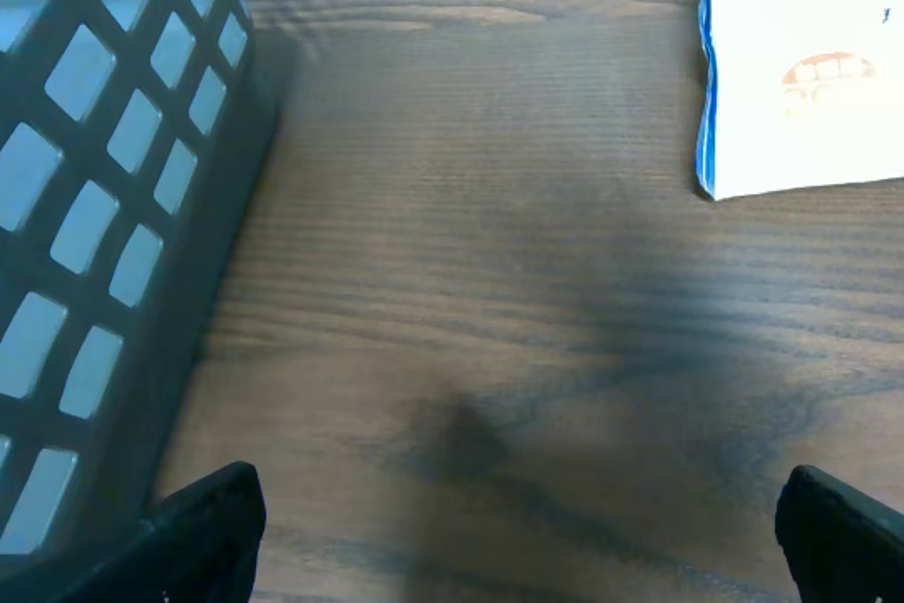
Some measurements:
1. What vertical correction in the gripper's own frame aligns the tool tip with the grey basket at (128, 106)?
up 5.4 centimeters
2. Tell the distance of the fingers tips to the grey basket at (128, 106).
around 16.3 centimeters
